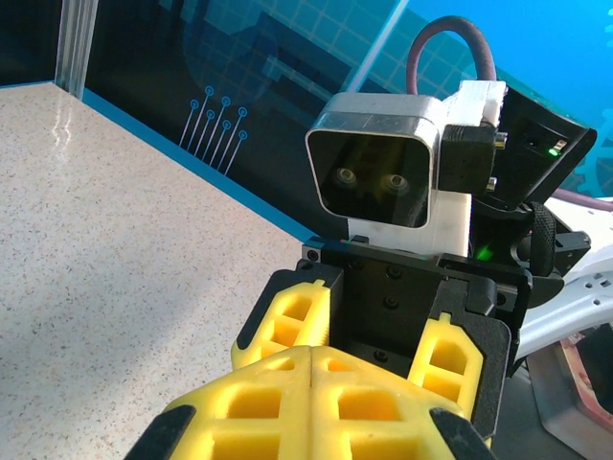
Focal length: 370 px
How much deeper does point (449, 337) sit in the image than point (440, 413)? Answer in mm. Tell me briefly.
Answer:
Point (449, 337) is farther from the camera than point (440, 413) by 59 mm.
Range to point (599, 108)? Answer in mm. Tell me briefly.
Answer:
Seen from the camera, point (599, 108) lies at a depth of 537 mm.
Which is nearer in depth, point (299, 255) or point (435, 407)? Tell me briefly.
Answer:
Between point (299, 255) and point (435, 407), the one more in the foreground is point (435, 407).
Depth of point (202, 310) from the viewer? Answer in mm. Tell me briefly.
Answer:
Along the camera's viewing axis, point (202, 310) is 481 mm out.
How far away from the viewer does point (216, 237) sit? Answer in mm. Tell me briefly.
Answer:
Point (216, 237) has a depth from the camera of 600 mm.
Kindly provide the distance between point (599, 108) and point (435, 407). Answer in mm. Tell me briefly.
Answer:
The straight-line distance between point (599, 108) and point (435, 407) is 657 mm.
